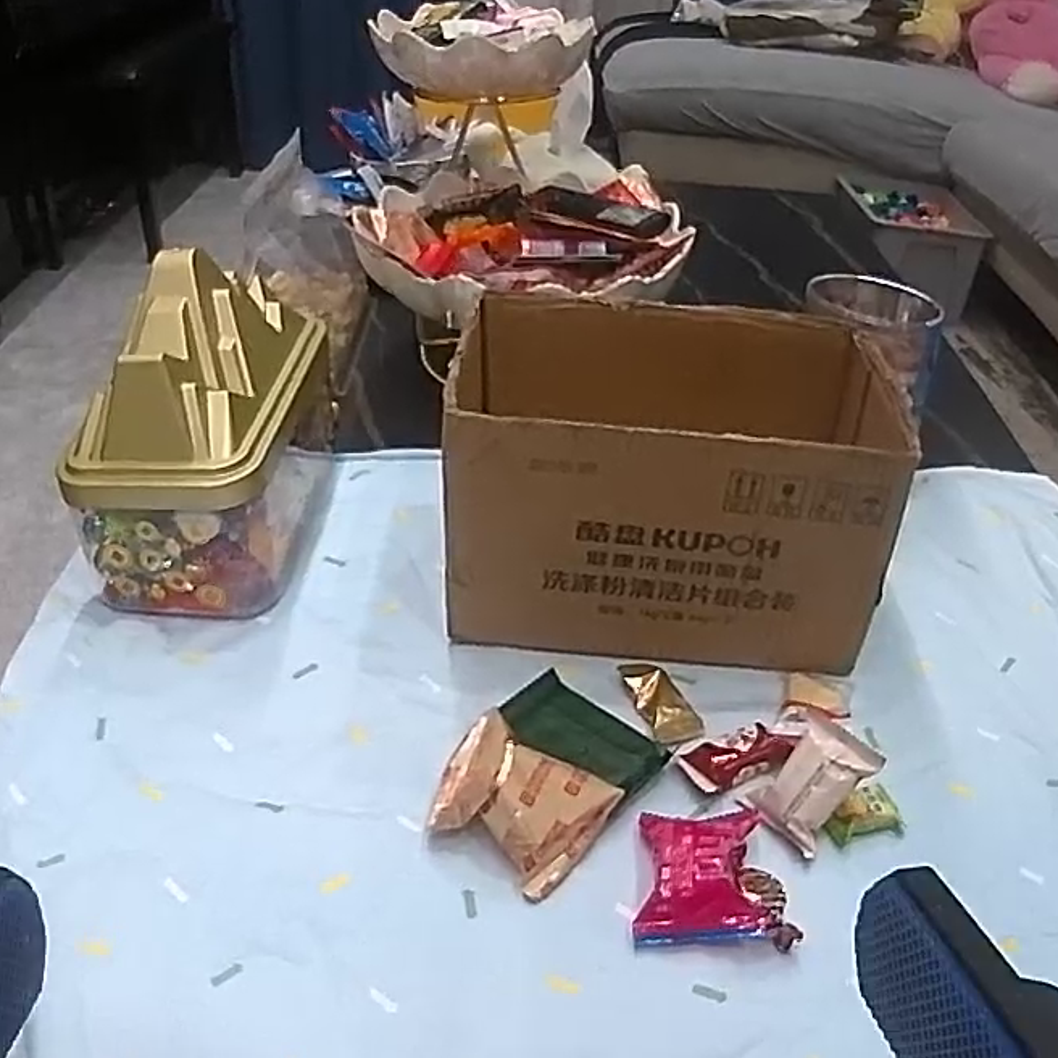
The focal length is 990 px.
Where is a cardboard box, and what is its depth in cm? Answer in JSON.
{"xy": [663, 483], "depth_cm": 46.7}
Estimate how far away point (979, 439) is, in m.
0.737
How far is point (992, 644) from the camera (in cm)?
54.7
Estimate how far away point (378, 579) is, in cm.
60.9
